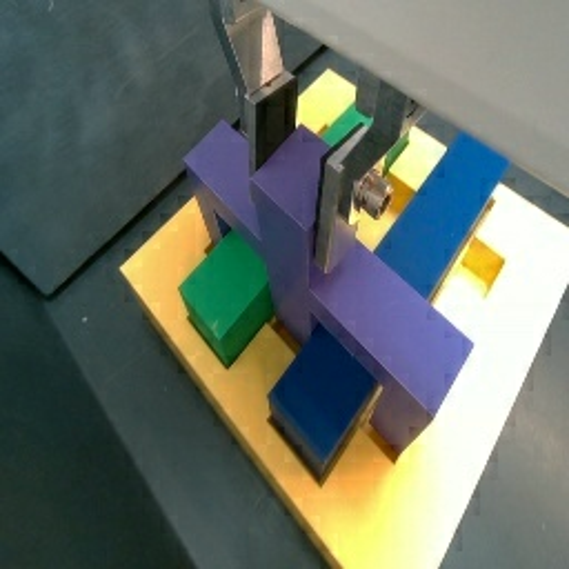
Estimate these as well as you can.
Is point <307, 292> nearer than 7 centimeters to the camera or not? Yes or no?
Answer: No
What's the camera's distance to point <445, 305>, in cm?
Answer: 22.1 centimeters
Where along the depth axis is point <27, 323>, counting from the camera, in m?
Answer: 0.253 meters
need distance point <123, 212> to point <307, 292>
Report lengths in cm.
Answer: 22.7 centimeters
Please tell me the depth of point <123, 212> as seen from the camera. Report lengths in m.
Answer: 0.318 meters
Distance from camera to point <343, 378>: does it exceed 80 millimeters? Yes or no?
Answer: Yes
